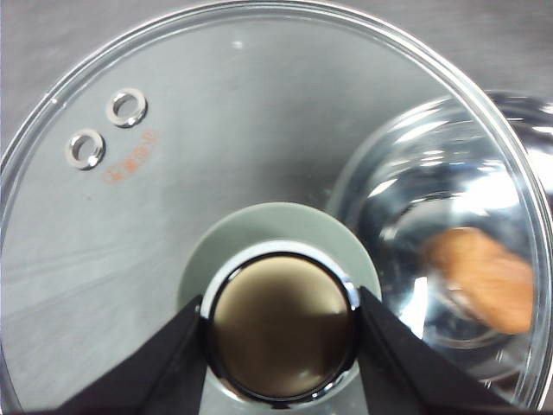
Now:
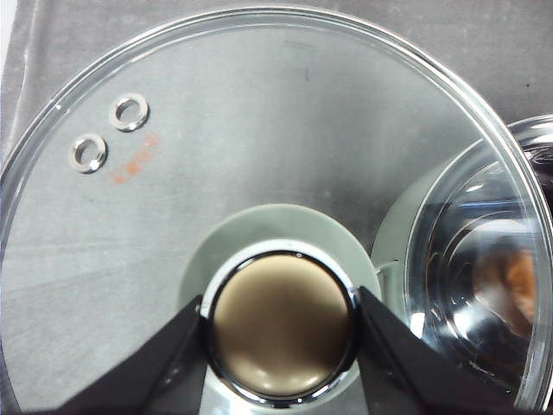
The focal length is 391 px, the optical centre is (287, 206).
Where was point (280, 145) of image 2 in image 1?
[217, 154]
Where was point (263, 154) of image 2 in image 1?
[202, 165]
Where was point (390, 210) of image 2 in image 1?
[330, 205]
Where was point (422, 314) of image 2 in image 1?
hidden
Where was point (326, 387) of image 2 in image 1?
moved
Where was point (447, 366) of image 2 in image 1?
on the gripper
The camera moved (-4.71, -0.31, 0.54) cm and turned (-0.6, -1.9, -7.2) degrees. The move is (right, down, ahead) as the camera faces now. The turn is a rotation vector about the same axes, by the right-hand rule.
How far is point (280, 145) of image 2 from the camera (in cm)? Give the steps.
In image 1: (217, 154)
Lens distortion: small
Corrected for the turn = (217, 154) rotated by (0.6, 1.9, 7.2) degrees = (237, 143)
Shift in x = 237 - 280 = -43 px
Pixels from centre = 237 - 287 = -50 px
Depth = (focal length * move right - pixels from centre * move ahead) / shift = (391 * (-4.71) - (-50) * 0.54) / (-43) = (-1841.61 - (-27)) / (-43) = -1814.61 / (-43) = 42.2 cm
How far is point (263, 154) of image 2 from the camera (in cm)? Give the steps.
In image 1: (202, 165)
Lens distortion: small
Corrected for the turn = (202, 165) rotated by (0.6, 1.9, 7.2) degrees = (221, 152)
Shift in x = 221 - 263 = -42 px
Pixels from centre = 221 - 287 = -66 px
Depth = (focal length * move right - pixels from centre * move ahead) / shift = (391 * (-4.71) - (-66) * 0.54) / (-42) = (-1841.61 - (-35.64)) / (-42) = -1805.97 / (-42) = 43.0 cm
